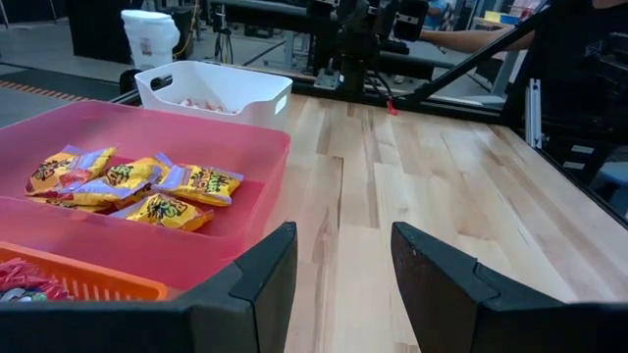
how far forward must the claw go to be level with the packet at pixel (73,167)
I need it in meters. Approximately 0.191 m.
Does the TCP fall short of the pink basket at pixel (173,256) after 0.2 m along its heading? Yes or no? no
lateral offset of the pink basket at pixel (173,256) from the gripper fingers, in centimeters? It's 11.0 cm left.
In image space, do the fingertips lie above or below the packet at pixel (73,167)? The fingertips appear below the packet at pixel (73,167) in the image.
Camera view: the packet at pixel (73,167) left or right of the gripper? Going by the photo, left.
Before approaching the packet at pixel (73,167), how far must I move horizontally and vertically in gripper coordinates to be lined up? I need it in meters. Move 0.246 m left and 0.037 m down.
